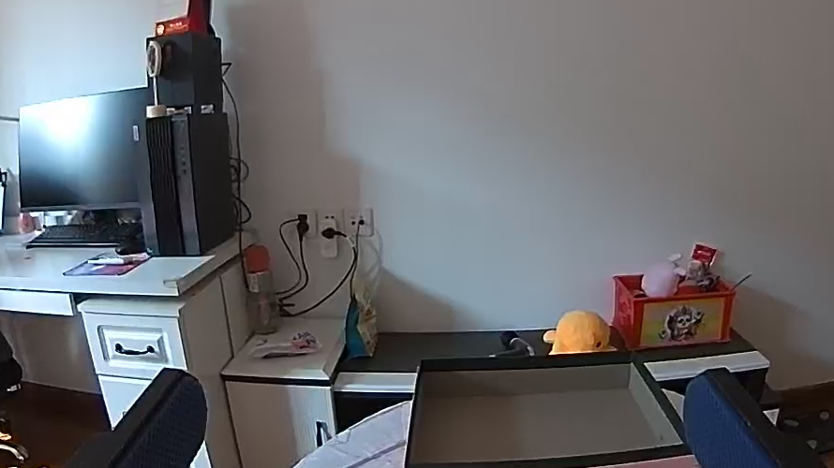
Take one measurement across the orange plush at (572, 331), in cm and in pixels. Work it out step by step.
Real span ≈ 17.4 cm
Edge pixels: (545, 333), (609, 330)
Span in the image = √((609 - 545)² + (333 - 330)²) = 64 px
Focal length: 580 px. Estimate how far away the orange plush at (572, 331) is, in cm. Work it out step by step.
Distance = focal length · real span / span in the image = 580 · 17.4 / 64 = 157.7 cm
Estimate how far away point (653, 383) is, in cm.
62.4
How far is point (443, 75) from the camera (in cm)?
166.2
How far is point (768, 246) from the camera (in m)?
1.71
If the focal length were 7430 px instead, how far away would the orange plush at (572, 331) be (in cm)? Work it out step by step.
Distance = focal length · real span / span in the image = 7430 · 17.4 / 64 = 2020.0 cm
